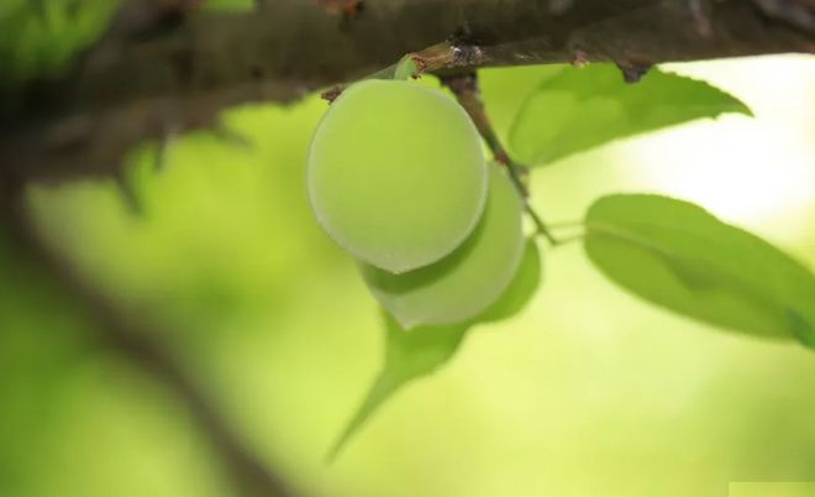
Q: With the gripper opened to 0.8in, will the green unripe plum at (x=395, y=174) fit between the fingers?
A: no
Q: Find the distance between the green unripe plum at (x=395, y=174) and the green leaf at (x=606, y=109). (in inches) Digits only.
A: 2.2
